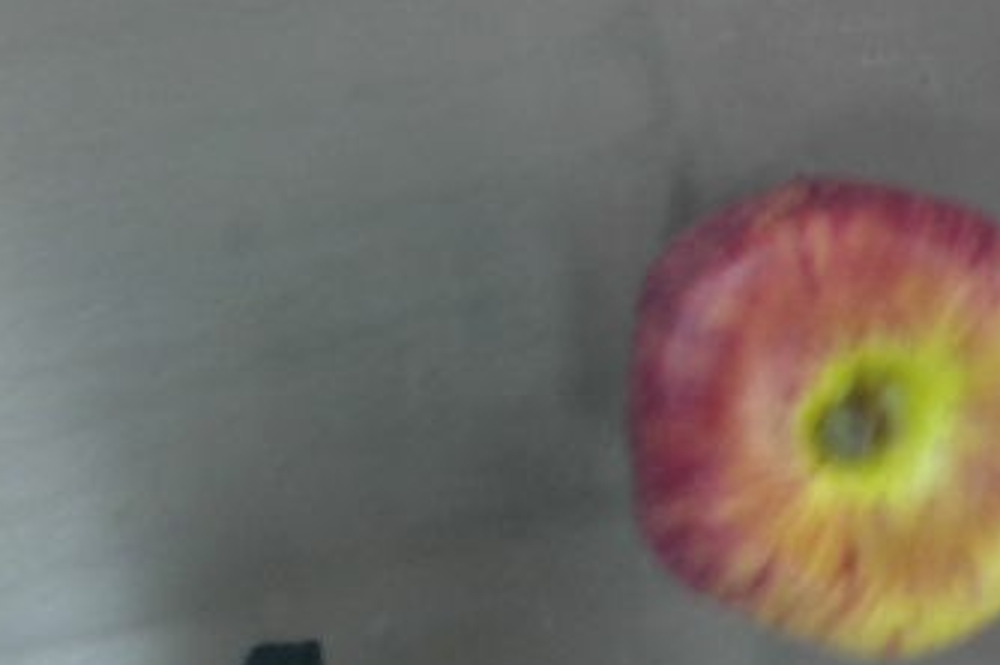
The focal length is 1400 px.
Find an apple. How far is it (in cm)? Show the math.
Pixel: (848, 363)
Endpoints: (845, 184), (845, 654)
Span in the image = 654 - 184 = 470 px
Real span ≈ 6.5 cm
Distance = focal length * real span / span in the image = 1400 * 6.5 / 470 = 19.4 cm
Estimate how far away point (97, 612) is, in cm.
24.7
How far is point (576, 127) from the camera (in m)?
0.240
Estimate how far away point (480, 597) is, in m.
0.247
